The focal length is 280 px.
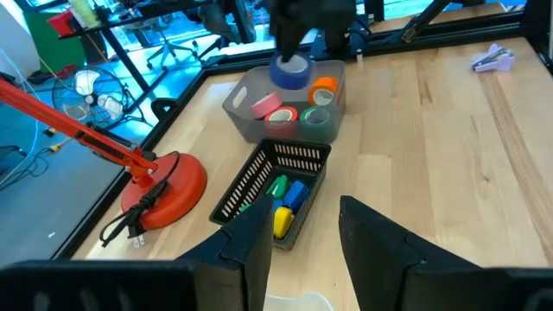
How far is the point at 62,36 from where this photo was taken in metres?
2.30

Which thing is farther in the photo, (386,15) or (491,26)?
(386,15)

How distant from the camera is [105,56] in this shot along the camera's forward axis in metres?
3.40

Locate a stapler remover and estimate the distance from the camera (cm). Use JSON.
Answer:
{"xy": [492, 59], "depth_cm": 48.2}

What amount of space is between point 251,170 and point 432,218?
24.1 cm

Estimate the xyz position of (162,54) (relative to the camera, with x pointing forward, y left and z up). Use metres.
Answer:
(3.426, 1.441, 1.272)

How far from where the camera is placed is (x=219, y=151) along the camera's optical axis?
53.4 centimetres

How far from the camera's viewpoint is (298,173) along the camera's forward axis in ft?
1.43

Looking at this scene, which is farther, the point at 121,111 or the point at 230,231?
the point at 121,111

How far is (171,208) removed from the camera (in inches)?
16.87

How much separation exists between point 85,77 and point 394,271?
2939mm

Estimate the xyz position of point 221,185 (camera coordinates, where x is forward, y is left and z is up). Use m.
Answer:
(0.468, 0.096, -0.045)

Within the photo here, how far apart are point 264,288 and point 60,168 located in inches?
120.01

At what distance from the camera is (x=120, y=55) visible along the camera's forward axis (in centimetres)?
274.0

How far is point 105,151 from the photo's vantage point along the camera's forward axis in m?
0.41

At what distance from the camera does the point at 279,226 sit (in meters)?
0.36

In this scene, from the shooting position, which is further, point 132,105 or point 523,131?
point 132,105

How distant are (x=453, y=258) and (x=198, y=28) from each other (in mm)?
3775
